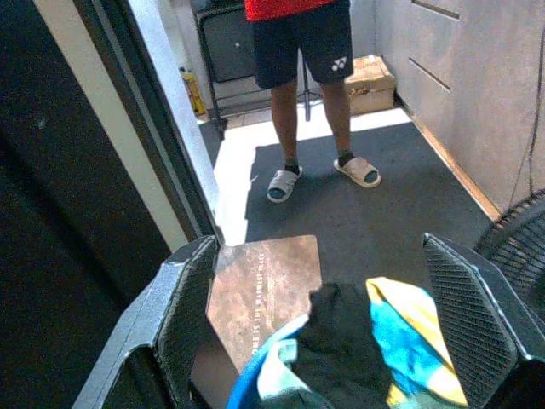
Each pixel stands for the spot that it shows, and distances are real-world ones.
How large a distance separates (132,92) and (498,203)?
1.16m

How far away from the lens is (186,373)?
0.09m

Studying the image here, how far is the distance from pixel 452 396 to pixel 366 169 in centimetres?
115.5

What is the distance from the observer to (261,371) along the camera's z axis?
1.280 feet

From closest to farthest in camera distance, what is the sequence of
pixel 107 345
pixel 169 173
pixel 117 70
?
pixel 107 345, pixel 117 70, pixel 169 173

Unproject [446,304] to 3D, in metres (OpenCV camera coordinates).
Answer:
(0.049, 0.028, 0.098)

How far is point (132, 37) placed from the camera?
89.5 centimetres

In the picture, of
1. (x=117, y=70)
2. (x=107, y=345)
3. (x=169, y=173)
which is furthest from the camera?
(x=169, y=173)

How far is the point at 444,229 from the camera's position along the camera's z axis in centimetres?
118.6

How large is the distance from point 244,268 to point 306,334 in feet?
2.67

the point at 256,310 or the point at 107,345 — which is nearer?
the point at 107,345

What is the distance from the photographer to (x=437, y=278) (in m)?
0.10

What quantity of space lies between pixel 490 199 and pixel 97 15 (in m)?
1.27

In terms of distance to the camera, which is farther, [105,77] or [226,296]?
[226,296]

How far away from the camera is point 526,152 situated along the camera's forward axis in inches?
37.29

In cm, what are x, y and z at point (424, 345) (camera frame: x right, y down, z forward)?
(17.2, 16.1, 39.8)

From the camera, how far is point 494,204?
1166mm

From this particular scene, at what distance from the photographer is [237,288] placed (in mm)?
1156

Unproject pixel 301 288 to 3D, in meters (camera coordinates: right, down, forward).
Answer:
(0.083, 0.266, 1.107)

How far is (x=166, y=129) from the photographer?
1028mm

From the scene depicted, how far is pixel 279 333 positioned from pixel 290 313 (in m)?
0.62

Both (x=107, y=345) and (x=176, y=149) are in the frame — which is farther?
(x=176, y=149)

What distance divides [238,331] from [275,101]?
0.85 m
